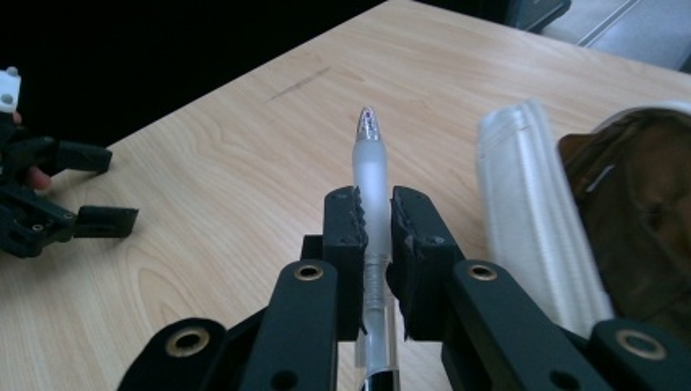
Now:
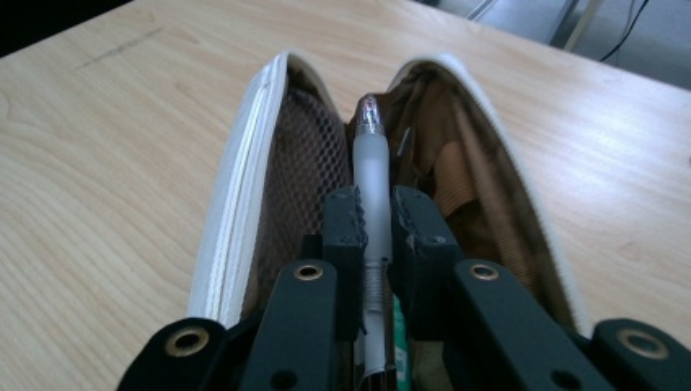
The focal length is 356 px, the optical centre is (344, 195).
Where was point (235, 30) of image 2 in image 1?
[393, 69]
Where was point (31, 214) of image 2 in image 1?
[252, 219]
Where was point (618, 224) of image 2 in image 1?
out of view
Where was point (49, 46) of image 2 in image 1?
[243, 83]
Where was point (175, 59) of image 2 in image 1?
[345, 94]
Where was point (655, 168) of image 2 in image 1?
out of view
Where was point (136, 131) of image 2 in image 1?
[323, 155]
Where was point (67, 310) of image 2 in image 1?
hidden
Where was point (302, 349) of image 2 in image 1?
on the gripper
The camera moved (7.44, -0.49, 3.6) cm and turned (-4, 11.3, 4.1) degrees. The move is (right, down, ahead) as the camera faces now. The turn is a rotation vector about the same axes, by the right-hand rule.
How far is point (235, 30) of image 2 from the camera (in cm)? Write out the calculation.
In image 1: (393, 69)
Lens distortion: small
With the camera's turn undone = (393, 69) rotated by (4, -11.3, -4.1) degrees = (313, 40)
Parallax in x = 313 - 235 = 78 px
Pixels from centre = 313 - 344 = -31 px
Depth = (focal length × move right - pixels from centre × move ahead) / parallax = (356 × 7.44 - (-31) × 3.6) / 78 = (2648.64 - (-111.6)) / 78 = 2760.24 / 78 = 35.4 cm
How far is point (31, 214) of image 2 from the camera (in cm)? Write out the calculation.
In image 1: (252, 219)
Lens distortion: small
With the camera's turn undone = (252, 219) rotated by (4, -11.3, -4.1) degrees = (174, 205)
Parallax in x = 174 - 31 = 143 px
Pixels from centre = 174 - 344 = -170 px
Depth = (focal length × move right - pixels from centre × move ahead) / parallax = (356 × 7.44 - (-170) × 3.6) / 143 = (2648.64 - (-612)) / 143 = 3260.64 / 143 = 22.8 cm
